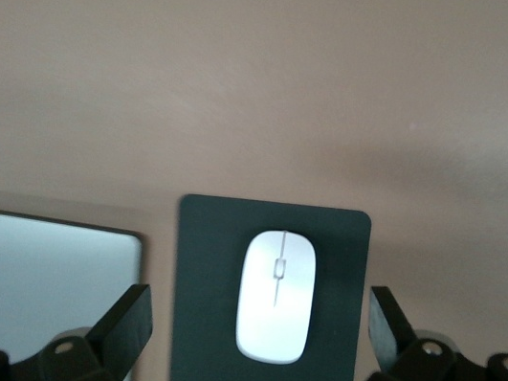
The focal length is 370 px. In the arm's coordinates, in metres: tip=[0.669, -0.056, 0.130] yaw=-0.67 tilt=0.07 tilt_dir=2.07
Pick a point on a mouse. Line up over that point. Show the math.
Mouse: pixel (278, 269)
Spot straight below the gripper: (281, 235)
Offset right in the picture ≈ -0.003 m
Offset up in the picture ≈ -0.028 m
Picture right, in the arm's axes = (cos(yaw), sin(yaw)) = (cos(-0.67), sin(-0.67)) = (0.784, -0.621)
Picture up, in the arm's axes = (-sin(yaw), cos(yaw)) = (0.621, 0.784)
Move = offset right × picture right + offset up × picture up = -0.003 × (0.784, -0.621) + (-0.028) × (0.621, 0.784) = (-0.020, -0.020) m
New position = tip + move = (0.669, -0.056) + (-0.020, -0.020) = (0.649, -0.076) m
Distance to move = √((-0.020)² + (-0.020)²) = 0.028 m
Lined up before moving (within 0.02 m)? 0.028 ≥ 0.02, so no
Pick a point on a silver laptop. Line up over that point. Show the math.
Silver laptop: pixel (49, 276)
Spot straight below the gripper: (281, 235)
Offset right in the picture ≈ -0.202 m
Offset up in the picture ≈ -0.039 m
Picture right, in the arm's axes = (cos(yaw), sin(yaw)) = (cos(-0.67), sin(-0.67)) = (0.784, -0.621)
Picture up, in the arm's axes = (-sin(yaw), cos(yaw)) = (0.621, 0.784)
Move = offset right × picture right + offset up × picture up = -0.202 × (0.784, -0.621) + (-0.039) × (0.621, 0.784) = (-0.183, 0.095) m
New position = tip + move = (0.669, -0.056) + (-0.183, 0.095) = (0.486, 0.039) m
Distance to move = √((-0.183)² + 0.095²) = 0.206 m
Lined up before moving (within 0.02 m)? 0.206 ≥ 0.02, so no
